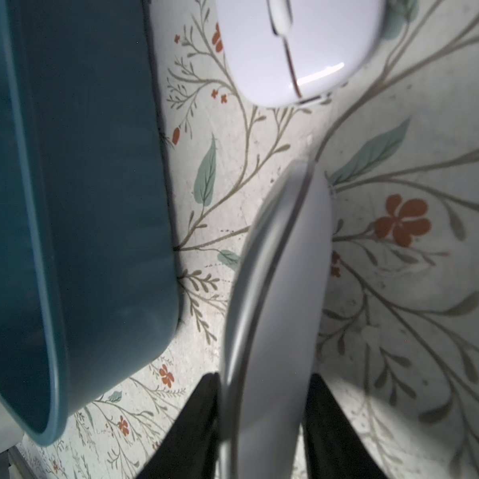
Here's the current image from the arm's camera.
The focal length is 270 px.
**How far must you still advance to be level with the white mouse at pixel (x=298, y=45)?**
3.2 cm

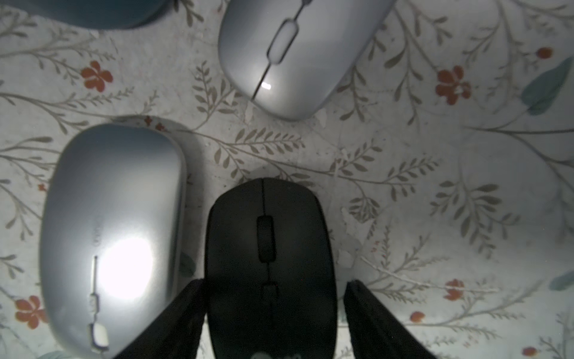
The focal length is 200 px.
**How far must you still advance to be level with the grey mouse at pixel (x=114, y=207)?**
0.8 cm

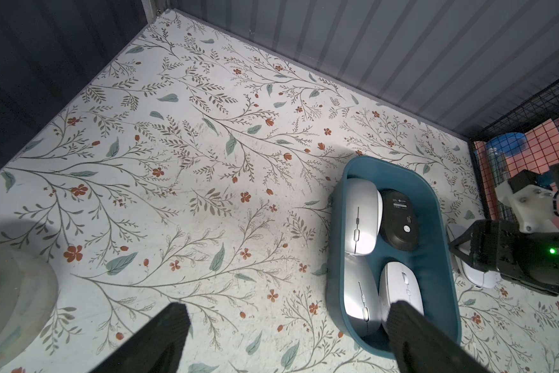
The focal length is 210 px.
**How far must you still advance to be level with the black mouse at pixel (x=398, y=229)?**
21.1 cm

